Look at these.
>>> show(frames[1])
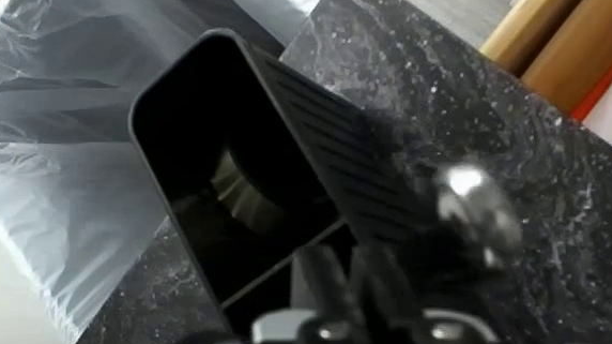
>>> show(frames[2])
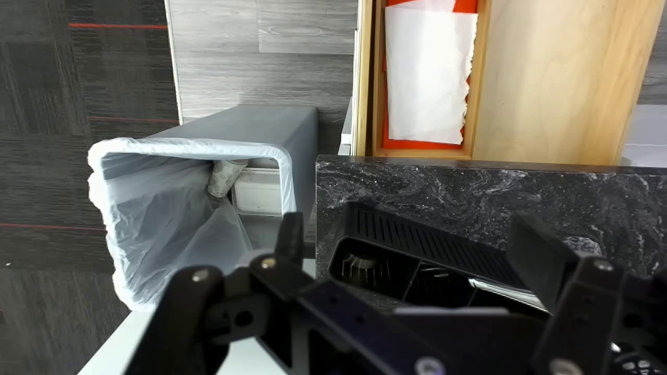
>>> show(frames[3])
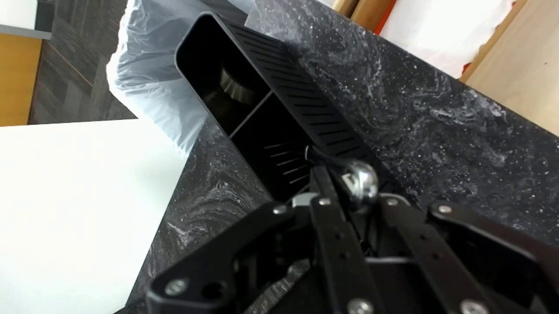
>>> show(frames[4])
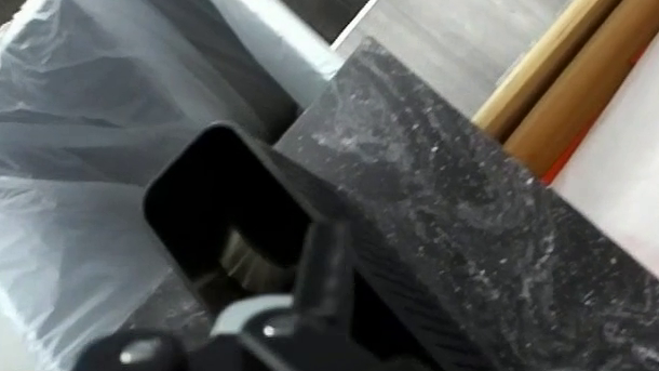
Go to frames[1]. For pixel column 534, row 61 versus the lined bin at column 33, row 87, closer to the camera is pixel column 534, row 61.
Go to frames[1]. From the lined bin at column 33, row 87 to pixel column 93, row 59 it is 3 in.
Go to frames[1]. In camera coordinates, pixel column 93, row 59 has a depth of 34 in.
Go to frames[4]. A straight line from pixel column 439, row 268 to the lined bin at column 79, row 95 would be 23 in long.
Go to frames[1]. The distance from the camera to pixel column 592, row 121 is 19 in.
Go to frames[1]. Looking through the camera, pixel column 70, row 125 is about 34 in away.
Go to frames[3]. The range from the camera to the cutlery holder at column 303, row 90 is 12 in.
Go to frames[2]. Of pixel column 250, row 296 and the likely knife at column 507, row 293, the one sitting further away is the likely knife at column 507, row 293.
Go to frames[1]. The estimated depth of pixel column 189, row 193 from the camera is 13 in.
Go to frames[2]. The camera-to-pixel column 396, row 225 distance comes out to 19 in.
